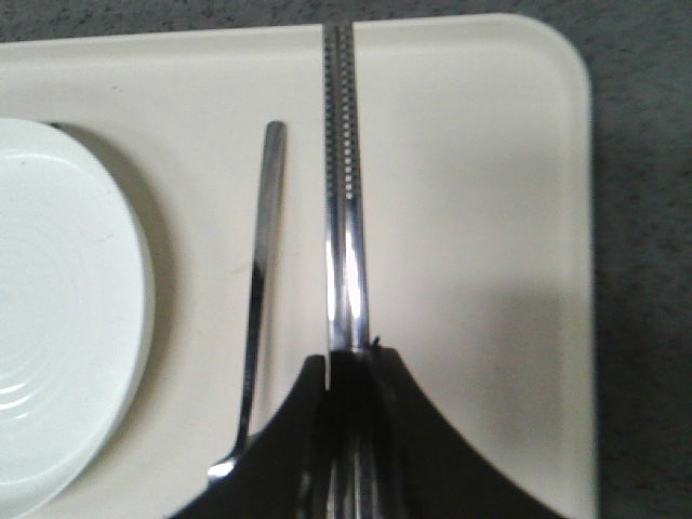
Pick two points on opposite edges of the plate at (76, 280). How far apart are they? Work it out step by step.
Real span ≈ 14.6 cm
Edges: (76, 142), (76, 476)
Span in pixels = 476 − 142 = 334 px
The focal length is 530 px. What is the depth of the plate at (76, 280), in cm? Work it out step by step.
Depth = focal length × real span ÷ span in pixels = 530 × 14.6 ÷ 334 = 23.2 cm
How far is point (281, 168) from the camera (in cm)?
23.4
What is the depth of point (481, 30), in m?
0.212
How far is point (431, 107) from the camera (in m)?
0.221
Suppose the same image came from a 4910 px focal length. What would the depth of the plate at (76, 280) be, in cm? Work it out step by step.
Depth = focal length × real span ÷ span in pixels = 4910 × 14.6 ÷ 334 = 214.6 cm
